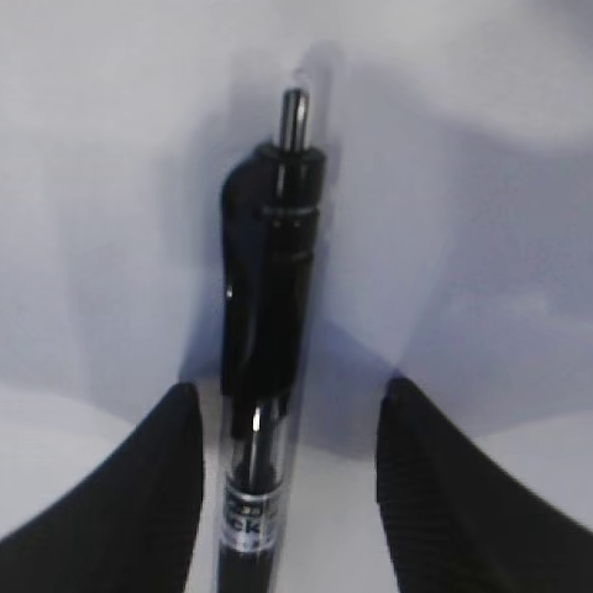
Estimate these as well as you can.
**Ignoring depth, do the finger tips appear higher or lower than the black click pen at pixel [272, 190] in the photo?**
Lower.

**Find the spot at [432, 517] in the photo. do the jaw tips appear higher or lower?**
Higher.

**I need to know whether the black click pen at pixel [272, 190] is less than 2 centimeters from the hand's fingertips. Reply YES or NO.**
NO.

